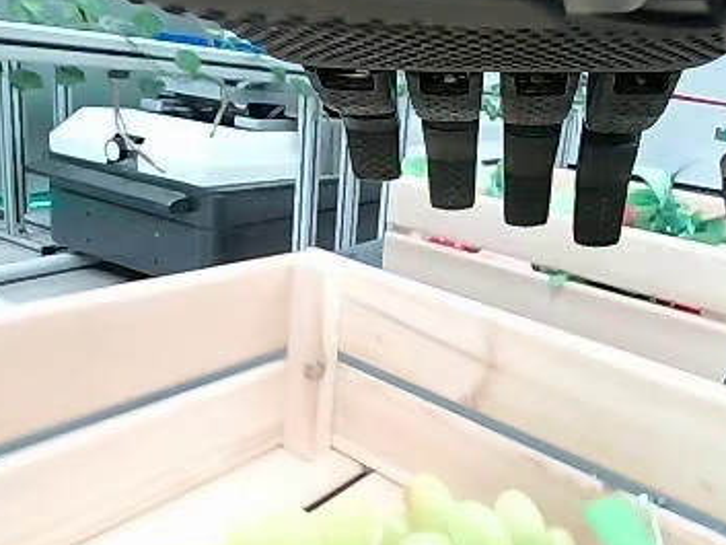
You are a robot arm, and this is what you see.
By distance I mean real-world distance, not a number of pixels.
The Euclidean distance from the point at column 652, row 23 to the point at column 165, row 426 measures 34.3 cm.
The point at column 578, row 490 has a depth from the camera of 29.5 cm.
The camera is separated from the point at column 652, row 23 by 6.8 cm.
